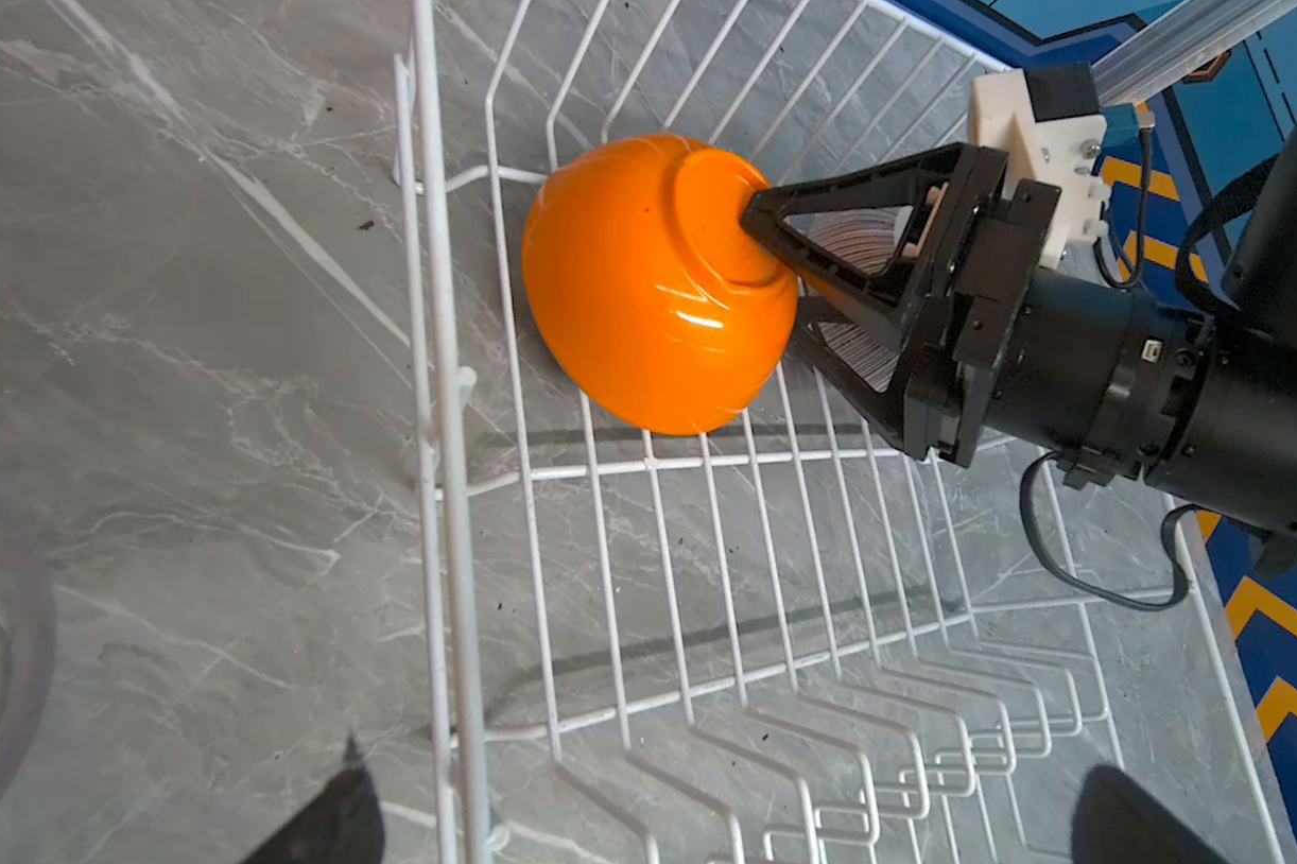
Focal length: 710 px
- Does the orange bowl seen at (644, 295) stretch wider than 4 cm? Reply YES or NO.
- YES
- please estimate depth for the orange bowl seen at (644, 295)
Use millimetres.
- roughly 241 mm
